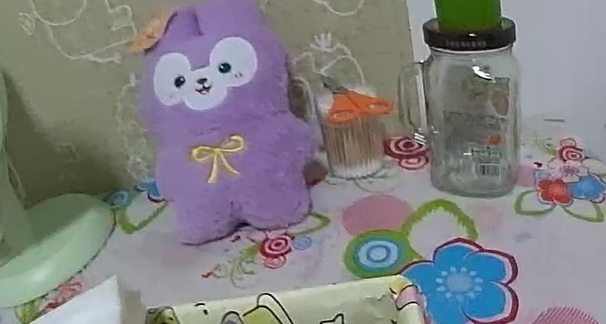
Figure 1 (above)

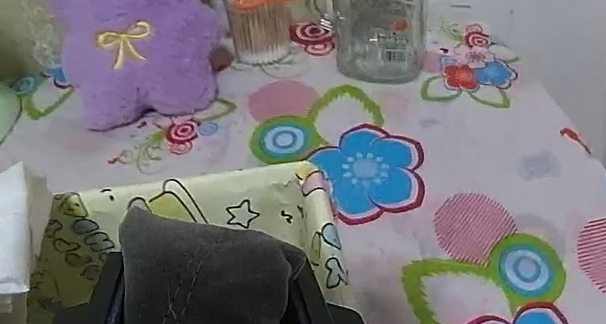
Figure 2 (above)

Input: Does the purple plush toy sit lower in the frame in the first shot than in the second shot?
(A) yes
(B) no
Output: A
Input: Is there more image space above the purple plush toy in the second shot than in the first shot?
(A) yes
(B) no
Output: B
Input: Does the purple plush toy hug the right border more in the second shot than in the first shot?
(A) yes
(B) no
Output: B
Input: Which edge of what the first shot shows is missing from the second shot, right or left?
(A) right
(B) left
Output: B
